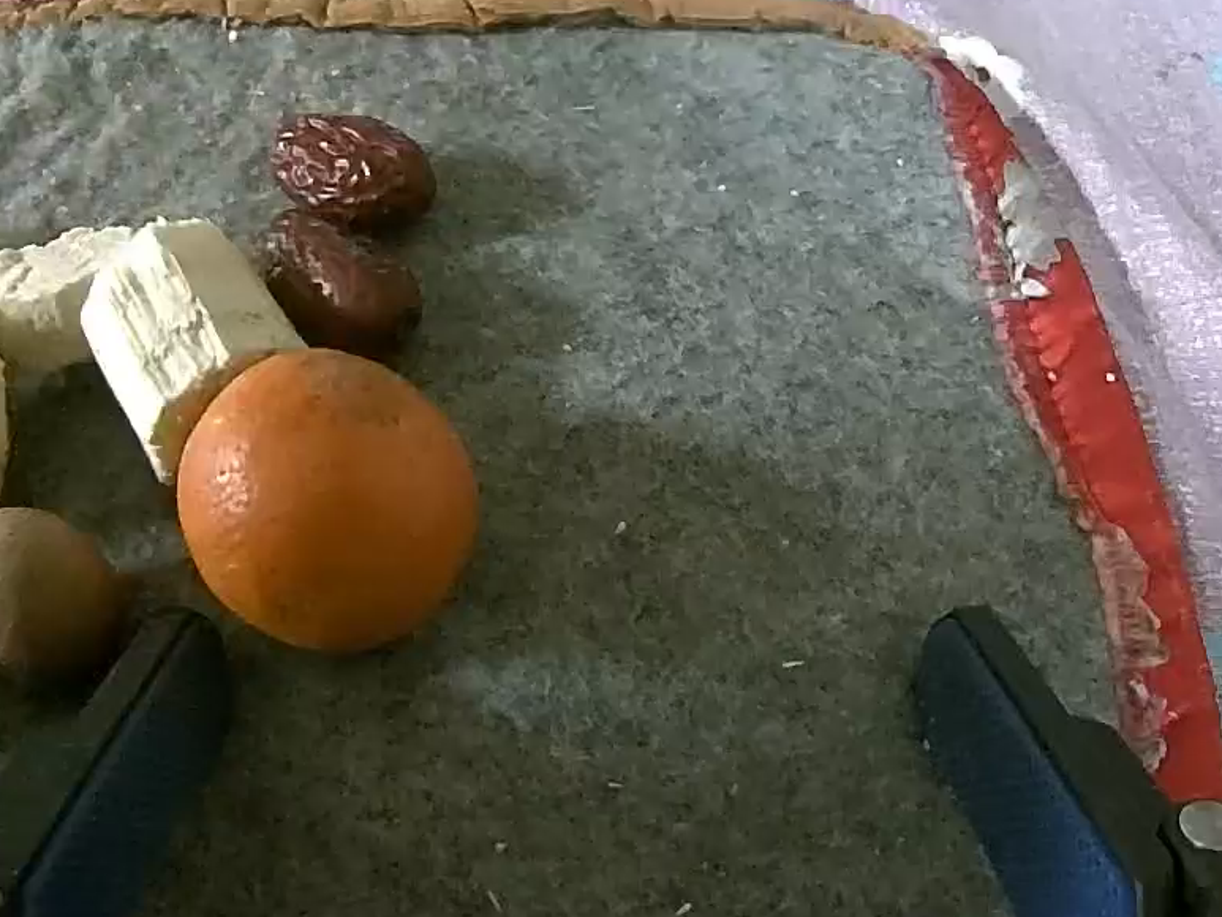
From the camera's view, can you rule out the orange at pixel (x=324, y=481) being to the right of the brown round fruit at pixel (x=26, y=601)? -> no
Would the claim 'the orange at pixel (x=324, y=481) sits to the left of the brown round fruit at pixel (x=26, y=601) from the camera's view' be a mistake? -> yes
